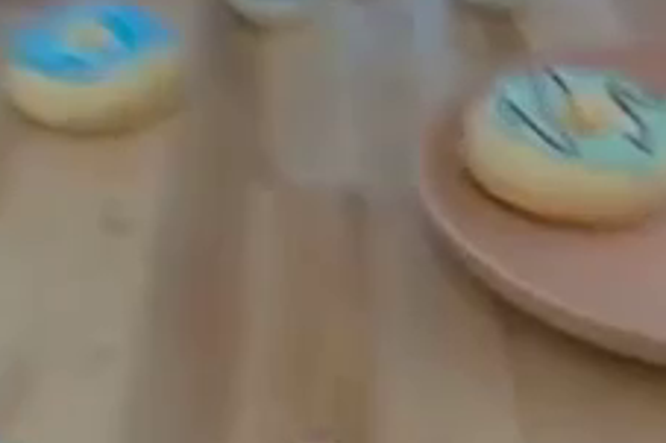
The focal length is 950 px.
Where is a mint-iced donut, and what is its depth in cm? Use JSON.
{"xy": [95, 57], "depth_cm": 43.5}
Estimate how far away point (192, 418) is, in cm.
30.2
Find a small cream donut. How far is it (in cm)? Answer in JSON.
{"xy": [576, 151], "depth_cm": 32.9}
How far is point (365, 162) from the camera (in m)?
0.406
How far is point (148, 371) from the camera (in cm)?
31.9
